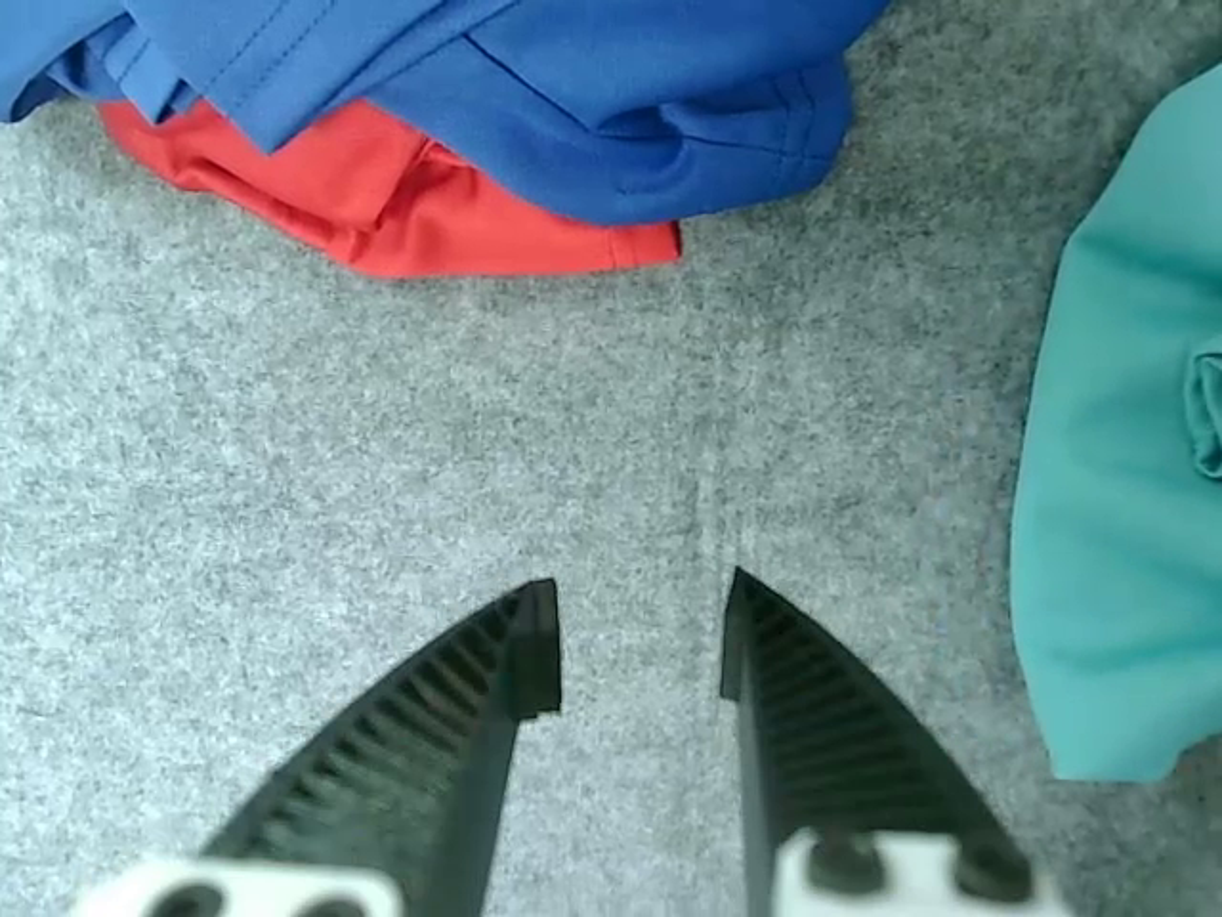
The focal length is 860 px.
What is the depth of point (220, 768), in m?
0.269
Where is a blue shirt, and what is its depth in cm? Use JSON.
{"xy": [537, 79], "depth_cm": 17.6}
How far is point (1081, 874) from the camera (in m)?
0.250
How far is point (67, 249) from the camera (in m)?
0.245
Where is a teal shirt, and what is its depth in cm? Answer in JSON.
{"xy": [1127, 476], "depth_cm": 21.4}
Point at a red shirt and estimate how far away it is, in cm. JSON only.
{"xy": [421, 211], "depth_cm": 22.1}
